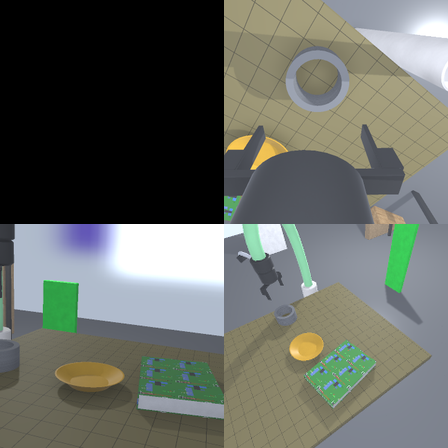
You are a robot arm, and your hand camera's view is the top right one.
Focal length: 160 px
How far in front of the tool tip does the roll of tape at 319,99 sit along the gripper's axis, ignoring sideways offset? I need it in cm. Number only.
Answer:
14.3
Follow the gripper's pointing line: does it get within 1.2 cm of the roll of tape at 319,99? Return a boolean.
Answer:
false
